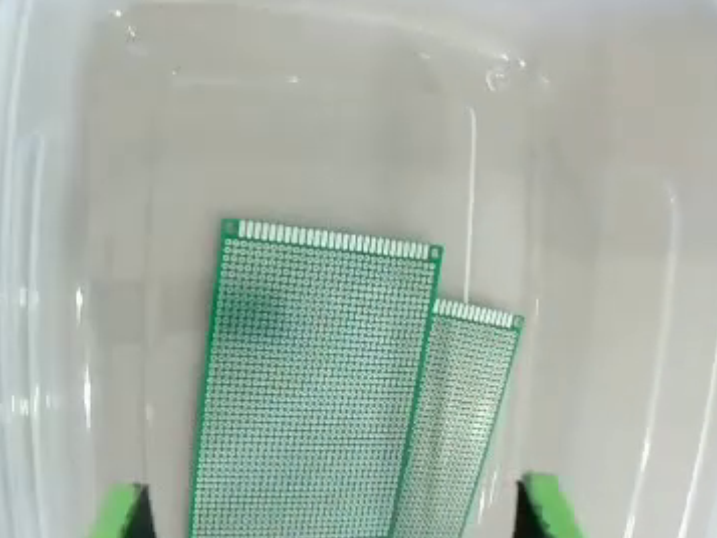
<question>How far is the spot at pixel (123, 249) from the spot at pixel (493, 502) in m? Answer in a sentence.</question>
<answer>It comes to 0.181 m.</answer>
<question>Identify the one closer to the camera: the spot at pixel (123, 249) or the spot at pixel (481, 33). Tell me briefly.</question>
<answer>The spot at pixel (123, 249), by the look of it.</answer>
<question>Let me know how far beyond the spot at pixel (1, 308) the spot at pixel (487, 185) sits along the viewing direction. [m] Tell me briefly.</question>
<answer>Roughly 0.147 m farther from the camera.</answer>
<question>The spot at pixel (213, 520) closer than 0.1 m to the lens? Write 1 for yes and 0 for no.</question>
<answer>0</answer>
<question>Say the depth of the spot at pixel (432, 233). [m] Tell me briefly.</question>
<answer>0.257 m or so.</answer>
